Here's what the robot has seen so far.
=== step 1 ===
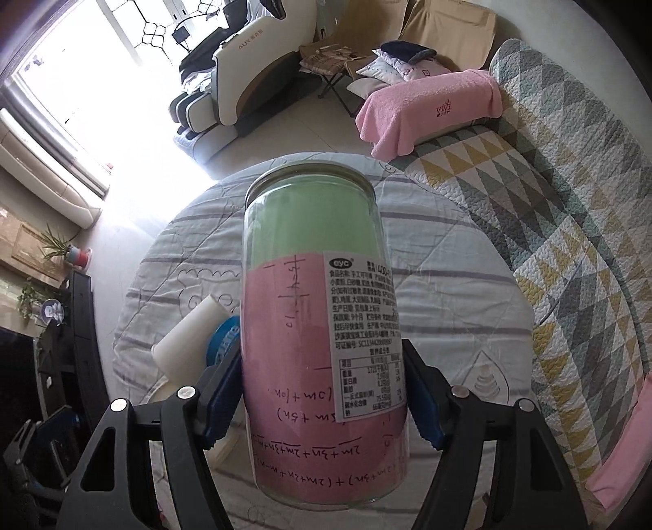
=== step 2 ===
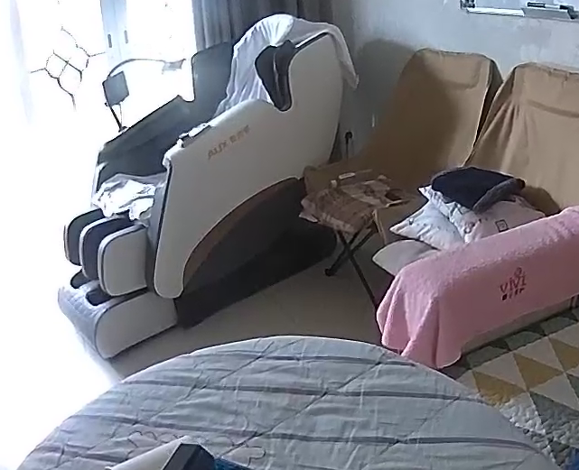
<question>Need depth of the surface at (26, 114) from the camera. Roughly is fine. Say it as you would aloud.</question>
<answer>two hundred sixty-five centimetres</answer>
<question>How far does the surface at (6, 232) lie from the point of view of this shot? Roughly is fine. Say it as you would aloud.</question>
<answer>two hundred seventy-nine centimetres</answer>
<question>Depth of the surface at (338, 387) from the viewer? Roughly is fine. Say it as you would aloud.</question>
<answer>fifty-nine centimetres</answer>
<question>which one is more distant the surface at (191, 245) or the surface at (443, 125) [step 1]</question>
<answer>the surface at (443, 125)</answer>
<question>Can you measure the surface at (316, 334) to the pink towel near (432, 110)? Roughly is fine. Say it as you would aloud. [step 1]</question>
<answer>eighty-three centimetres</answer>
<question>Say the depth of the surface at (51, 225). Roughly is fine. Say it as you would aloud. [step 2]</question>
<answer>two hundred eighty-seven centimetres</answer>
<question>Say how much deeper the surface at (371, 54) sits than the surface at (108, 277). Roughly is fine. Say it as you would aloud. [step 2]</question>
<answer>sixty-nine centimetres</answer>
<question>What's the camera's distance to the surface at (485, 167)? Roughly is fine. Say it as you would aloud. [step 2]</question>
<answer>one hundred seventy-seven centimetres</answer>
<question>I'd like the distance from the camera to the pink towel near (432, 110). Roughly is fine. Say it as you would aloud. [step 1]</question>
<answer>fifty-nine centimetres</answer>
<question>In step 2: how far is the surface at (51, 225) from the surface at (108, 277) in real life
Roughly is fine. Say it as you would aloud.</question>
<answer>one hundred twenty-one centimetres</answer>
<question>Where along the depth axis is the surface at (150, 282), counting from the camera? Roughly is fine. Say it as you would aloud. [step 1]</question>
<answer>thirty-one centimetres</answer>
